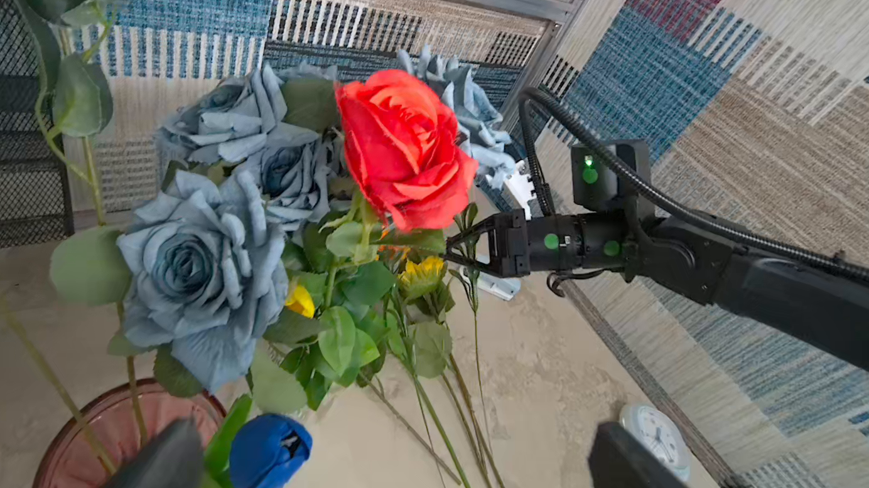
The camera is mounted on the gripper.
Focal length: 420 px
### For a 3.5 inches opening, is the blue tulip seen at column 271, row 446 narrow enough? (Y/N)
Y

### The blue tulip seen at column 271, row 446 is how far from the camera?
18.9 centimeters

